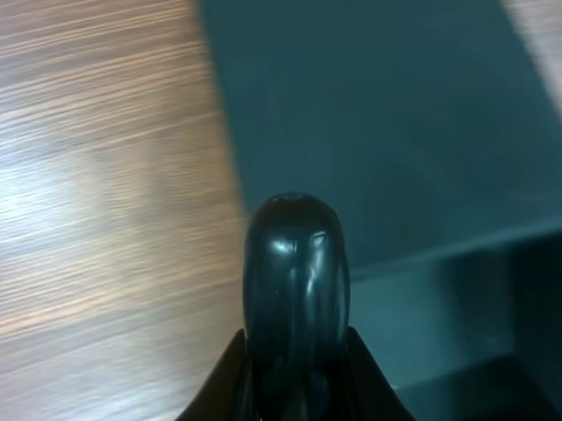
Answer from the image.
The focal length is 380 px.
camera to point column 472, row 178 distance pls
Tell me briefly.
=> Roughly 19.9cm from the viewpoint.
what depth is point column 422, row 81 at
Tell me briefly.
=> 21.5cm from the camera.
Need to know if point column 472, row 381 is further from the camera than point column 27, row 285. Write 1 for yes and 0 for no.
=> 1
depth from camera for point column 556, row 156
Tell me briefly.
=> Approximately 20.6cm.
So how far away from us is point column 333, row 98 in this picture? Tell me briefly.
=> 20.8cm or so.
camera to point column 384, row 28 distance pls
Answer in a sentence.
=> Point column 384, row 28 sits about 22.6cm away.
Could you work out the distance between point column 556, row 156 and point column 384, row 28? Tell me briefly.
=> Roughly 12.4cm.
